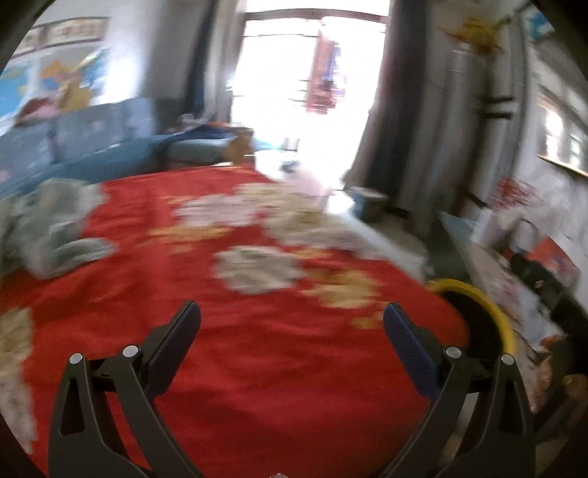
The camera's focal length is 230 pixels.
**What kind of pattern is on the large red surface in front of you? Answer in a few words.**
white and gold flowers

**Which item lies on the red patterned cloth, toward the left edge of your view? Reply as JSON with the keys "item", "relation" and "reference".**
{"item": "crumpled grey cloth", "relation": "on", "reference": "red patterned cloth"}

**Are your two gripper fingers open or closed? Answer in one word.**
open

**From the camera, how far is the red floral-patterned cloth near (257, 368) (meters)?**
approximately 0.18 meters

